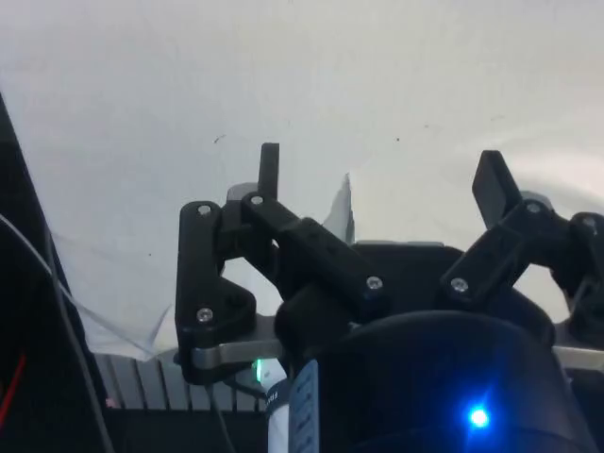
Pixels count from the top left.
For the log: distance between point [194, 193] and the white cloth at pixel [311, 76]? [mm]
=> About 212 millimetres, straight-line.
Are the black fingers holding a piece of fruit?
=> No, there's no fruit in them.
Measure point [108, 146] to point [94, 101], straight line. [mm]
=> About 58 millimetres, straight-line.
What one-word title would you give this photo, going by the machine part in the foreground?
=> Gripper
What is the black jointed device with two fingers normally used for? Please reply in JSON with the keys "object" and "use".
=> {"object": "robot gripper", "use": "grasping and holding things"}
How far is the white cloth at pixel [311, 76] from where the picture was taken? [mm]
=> About 583 millimetres from the camera.
